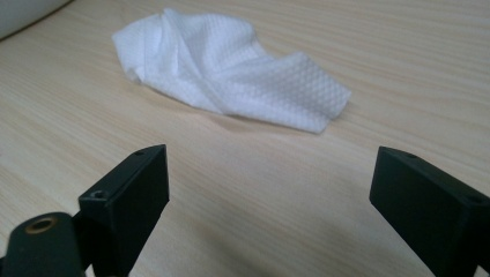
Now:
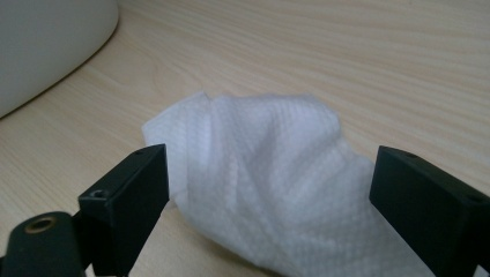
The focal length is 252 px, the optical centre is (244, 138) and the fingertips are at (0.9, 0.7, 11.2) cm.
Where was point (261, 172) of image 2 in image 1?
[196, 50]
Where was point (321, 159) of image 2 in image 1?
[241, 51]
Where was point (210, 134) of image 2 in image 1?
[161, 33]
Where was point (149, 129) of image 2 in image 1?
[117, 37]
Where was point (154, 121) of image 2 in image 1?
[121, 33]
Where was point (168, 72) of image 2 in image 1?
[132, 11]
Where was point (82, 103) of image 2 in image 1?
[62, 32]
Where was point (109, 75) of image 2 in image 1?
[84, 14]
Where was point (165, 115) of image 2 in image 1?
[129, 28]
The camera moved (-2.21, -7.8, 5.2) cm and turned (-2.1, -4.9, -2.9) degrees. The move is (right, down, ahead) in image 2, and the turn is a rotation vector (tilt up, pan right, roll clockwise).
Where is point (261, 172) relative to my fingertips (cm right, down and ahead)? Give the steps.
In image 1: (196, 50)
Lens distortion: small
Without the rotation = (196, 50) rotated by (2.1, 4.9, 2.9) degrees = (222, 39)
Shift in y = 39 - 172 = -133 px
Pixels from centre = 39 - 138 = -99 px
Depth = (focal length × move down - pixels from centre × move ahead) / shift = (252 × (-7.8) - (-99) × 5.2) / (-133) = (-1965.6 - (-514.8)) / (-133) = -1450.8 / (-133) = 10.9 cm
Right of the camera = (x - centre x) × depth / focal length = (261 - 244) × 10.9 / 252 = 0.7 cm
Down from the camera = (y - centre y) × depth / focal length = (172 - 138) × 10.9 / 252 = 1.5 cm
From the fingertips = (right, down, depth) - fingertips = (0.7, 1.5, 10.9) - (0.9, 0.7, 11.2) = (-0.2, 0.8, -0.3) cm
Would closing now pinch that exact spot? yes
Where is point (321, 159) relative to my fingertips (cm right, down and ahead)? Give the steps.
In image 1: (241, 51)
Lens distortion: small
Without the rotation = (241, 51) rotated by (2.1, 4.9, 2.9) degrees = (267, 41)
Shift in y = 41 - 159 = -118 px
Pixels from centre = 41 - 138 = -97 px
Depth = (focal length × move down - pixels from centre × move ahead) / shift = (252 × (-7.8) - (-97) × 5.2) / (-118) = (-1965.6 - (-504.4)) / (-118) = -1461.2 / (-118) = 12.4 cm
Right of the camera = (x - centre x) × depth / focal length = (321 - 244) × 12.4 / 252 = 3.8 cm
Down from the camera = (y - centre y) × depth / focal length = (159 - 138) × 12.4 / 252 = 1.0 cm
From the fingertips = (right, down, depth) - fingertips = (3.8, 1.0, 12.4) - (0.9, 0.7, 11.2) = (2.9, 0.3, 1.2) cm
Would closing now pinch that exact spot? maybe
